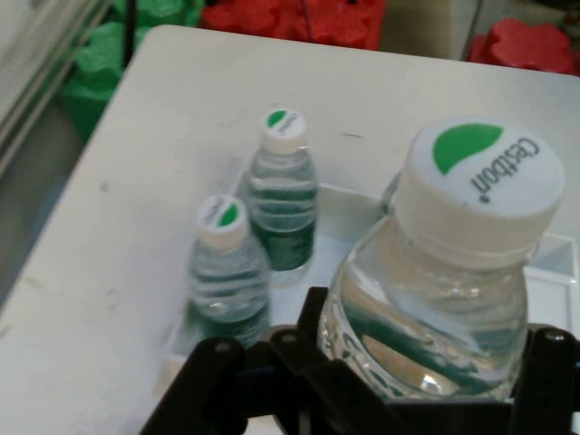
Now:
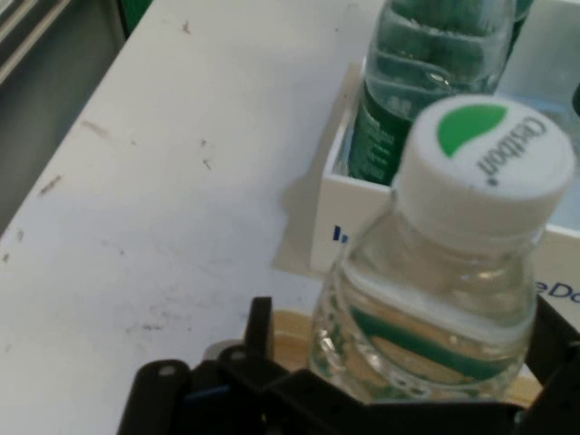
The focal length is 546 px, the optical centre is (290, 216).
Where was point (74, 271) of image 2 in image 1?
[16, 402]
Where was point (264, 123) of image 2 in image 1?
[158, 271]
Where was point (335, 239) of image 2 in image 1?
hidden
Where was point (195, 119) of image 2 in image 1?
[107, 269]
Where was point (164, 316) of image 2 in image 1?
out of view
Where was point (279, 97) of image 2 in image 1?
[171, 246]
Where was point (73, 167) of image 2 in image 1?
[17, 316]
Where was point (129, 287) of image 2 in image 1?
[52, 413]
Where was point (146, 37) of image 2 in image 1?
[75, 196]
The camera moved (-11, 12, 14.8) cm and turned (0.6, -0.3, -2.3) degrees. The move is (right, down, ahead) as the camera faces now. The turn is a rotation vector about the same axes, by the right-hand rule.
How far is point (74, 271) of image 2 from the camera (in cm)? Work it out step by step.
In image 1: (16, 402)
Lens distortion: small
With the camera's turn undone = (16, 402) rotated by (-0.6, 0.3, 2.3) degrees = (11, 397)
Shift in y = 397 - 271 = 126 px
Pixels from centre = 397 - 216 = 181 px
Depth = (focal length · move down - pixels from centre · move ahead) / shift = (546 · 12 - 181 · 14.8) / 126 = (6552 - 2678.8) / 126 = 3873.2 / 126 = 30.7 cm
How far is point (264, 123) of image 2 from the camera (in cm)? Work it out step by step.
In image 1: (158, 271)
Lens distortion: small
With the camera's turn undone = (158, 271) rotated by (-0.6, 0.3, 2.3) degrees = (159, 271)
Shift in y = 271 - 123 = 148 px
Pixels from centre = 271 - 216 = 55 px
Depth = (focal length · move down - pixels from centre · move ahead) / shift = (546 · 12 - 55 · 14.8) / 148 = (6552 - 814) / 148 = 5738 / 148 = 38.8 cm
